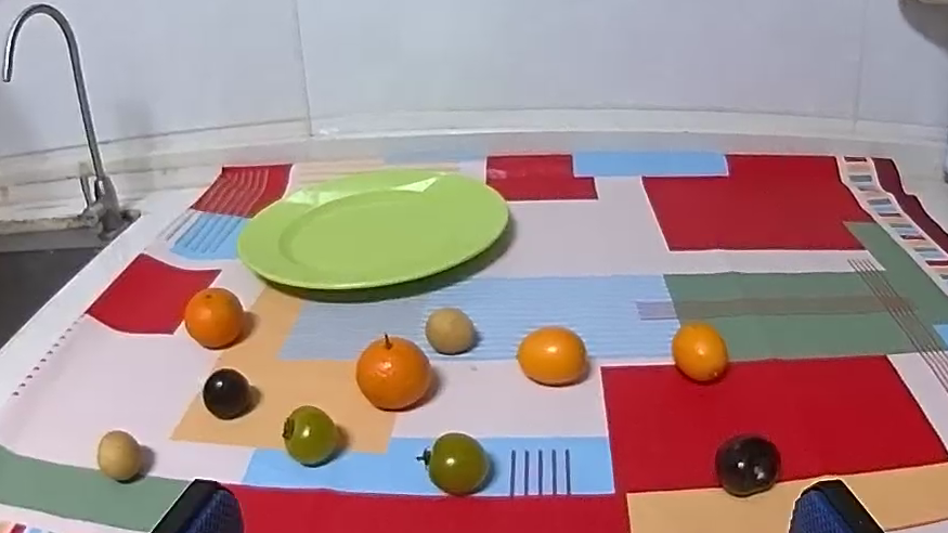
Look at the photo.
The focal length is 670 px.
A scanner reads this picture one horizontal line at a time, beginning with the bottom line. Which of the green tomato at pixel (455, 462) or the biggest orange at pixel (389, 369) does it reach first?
the green tomato

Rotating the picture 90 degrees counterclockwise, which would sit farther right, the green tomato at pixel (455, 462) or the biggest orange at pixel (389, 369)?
the green tomato

